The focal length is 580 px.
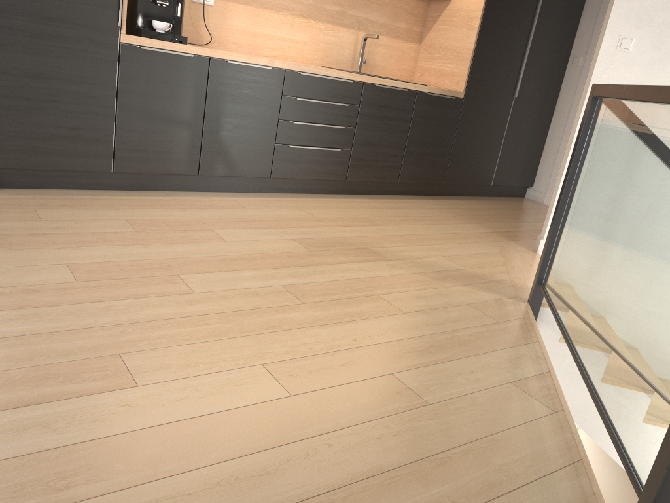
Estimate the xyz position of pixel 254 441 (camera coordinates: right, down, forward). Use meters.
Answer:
(-0.20, 0.47, 1.42)

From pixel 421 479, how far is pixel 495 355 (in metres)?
0.83

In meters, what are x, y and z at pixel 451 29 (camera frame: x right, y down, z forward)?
(0.92, -1.75, 4.58)

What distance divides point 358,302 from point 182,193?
1628mm

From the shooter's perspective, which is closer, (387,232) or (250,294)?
(250,294)

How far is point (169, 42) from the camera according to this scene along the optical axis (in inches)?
124

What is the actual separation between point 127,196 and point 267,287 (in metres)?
1.32

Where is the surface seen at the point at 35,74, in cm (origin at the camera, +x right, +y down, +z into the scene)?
(-147, -87, 285)

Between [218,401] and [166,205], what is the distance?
1.89 m

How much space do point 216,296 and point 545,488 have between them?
4.23 ft

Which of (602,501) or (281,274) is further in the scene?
(281,274)

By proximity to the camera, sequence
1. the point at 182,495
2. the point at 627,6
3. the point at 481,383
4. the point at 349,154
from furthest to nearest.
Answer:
the point at 349,154 → the point at 627,6 → the point at 481,383 → the point at 182,495

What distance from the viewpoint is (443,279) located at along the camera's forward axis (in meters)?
2.83

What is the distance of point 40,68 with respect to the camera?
112 inches

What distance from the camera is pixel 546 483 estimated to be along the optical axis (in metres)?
1.46

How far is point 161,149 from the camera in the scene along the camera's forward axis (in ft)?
10.9

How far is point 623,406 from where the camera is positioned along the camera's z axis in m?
1.50

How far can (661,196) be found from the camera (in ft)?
5.11

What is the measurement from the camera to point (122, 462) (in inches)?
50.2

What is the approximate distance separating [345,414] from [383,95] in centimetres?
295

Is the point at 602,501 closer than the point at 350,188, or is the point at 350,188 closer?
the point at 602,501

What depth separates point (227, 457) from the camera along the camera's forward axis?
1.35 m

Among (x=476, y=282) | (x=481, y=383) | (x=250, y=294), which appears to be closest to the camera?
(x=481, y=383)
